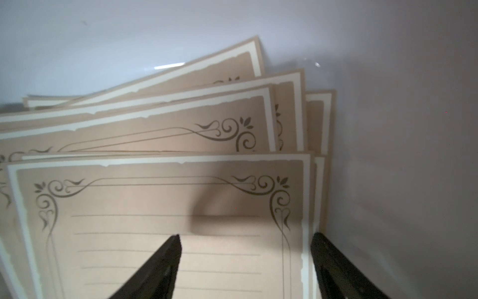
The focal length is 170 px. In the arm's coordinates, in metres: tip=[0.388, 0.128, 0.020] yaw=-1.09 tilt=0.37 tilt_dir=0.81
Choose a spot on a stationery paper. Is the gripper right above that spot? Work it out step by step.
Stationery paper: pixel (160, 207)
Where the gripper would land: (244, 237)
Error right in the picture: about -0.053 m
Error up in the picture: about 0.015 m
Picture right, in the arm's axes = (cos(yaw), sin(yaw)) = (cos(-1.09), sin(-1.09)) = (0.462, -0.887)
Picture up, in the arm's axes = (-sin(yaw), cos(yaw)) = (0.887, 0.462)
Move = error right * picture right + error up * picture up = -0.053 * (0.462, -0.887) + 0.015 * (0.887, 0.462) = (-0.011, 0.054) m
Goal = tip + move = (0.388, 0.128) + (-0.011, 0.054) = (0.377, 0.182) m
Distance to move = sqrt((-0.011)^2 + 0.054^2) = 0.055 m
Lined up (within 0.02 m)? 0.055 >= 0.02, so no
